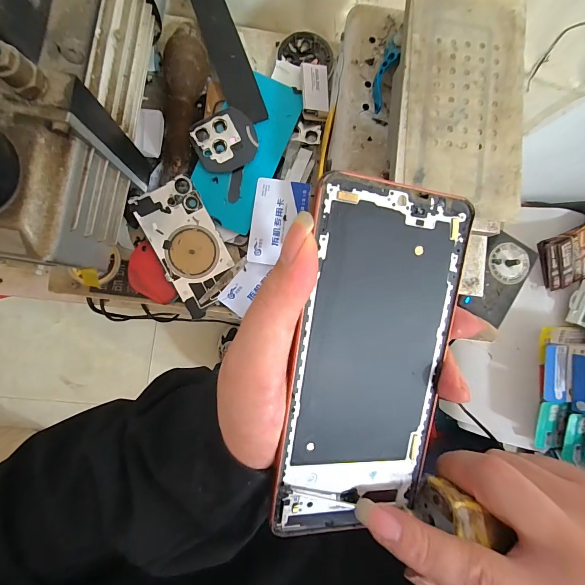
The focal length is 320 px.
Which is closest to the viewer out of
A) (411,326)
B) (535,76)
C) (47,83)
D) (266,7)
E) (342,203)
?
(342,203)

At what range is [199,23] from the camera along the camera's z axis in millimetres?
328

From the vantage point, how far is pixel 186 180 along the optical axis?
0.31 m

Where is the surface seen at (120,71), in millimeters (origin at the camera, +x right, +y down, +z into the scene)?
(-126, -163, 230)

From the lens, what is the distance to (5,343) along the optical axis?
128.0 centimetres

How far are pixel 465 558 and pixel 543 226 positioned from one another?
2.911ft

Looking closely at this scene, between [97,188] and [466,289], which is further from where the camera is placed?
[466,289]

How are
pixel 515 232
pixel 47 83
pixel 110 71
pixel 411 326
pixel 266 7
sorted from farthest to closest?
pixel 515 232 > pixel 266 7 > pixel 110 71 > pixel 47 83 > pixel 411 326

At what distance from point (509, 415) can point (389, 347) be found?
34.08 inches

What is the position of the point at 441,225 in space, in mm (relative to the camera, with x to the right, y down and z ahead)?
(68, -30, 145)

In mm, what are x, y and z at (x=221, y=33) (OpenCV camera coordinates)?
(-73, -271, 326)

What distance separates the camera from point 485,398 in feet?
2.70

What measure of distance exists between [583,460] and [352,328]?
2.932 feet

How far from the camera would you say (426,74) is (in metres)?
0.21

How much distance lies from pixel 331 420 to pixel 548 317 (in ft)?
2.87

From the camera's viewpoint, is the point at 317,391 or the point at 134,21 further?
the point at 134,21

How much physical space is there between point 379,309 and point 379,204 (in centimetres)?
4.7

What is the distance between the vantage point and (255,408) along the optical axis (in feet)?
0.42

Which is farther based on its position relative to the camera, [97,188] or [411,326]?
[97,188]

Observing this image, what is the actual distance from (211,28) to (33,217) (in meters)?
0.28

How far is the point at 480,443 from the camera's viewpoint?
0.82 m

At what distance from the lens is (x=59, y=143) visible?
19.1 cm

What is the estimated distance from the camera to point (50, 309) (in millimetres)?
1274
